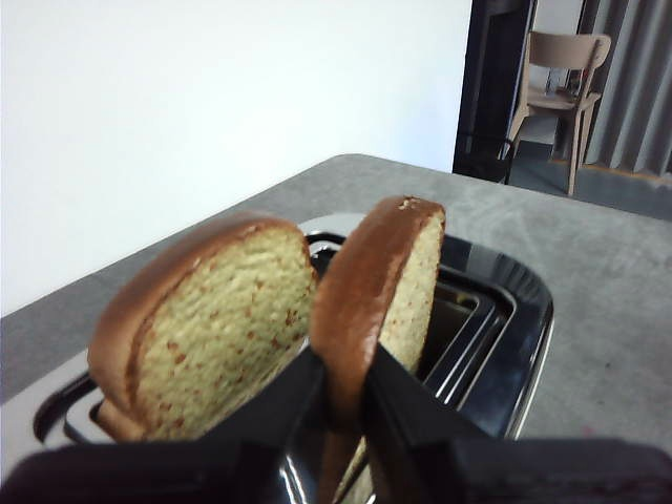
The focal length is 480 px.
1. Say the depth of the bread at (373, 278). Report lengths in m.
It's 0.107 m away.
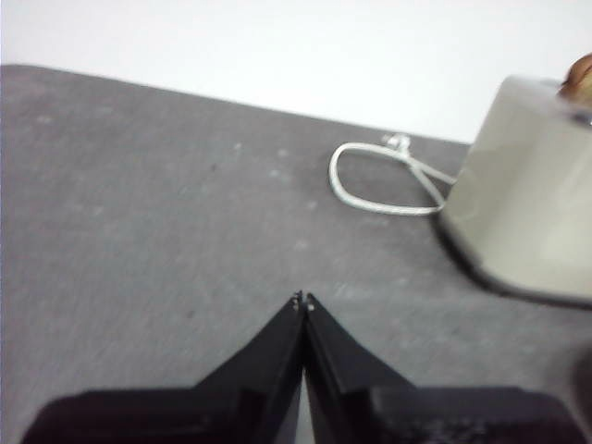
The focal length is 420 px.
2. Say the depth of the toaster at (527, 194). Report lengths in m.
It's 0.365 m away.
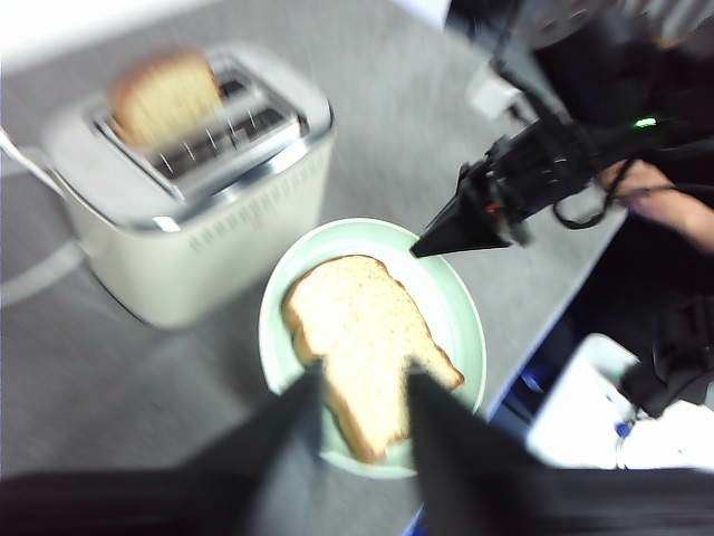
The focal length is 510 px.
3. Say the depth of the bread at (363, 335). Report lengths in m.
It's 0.398 m away.
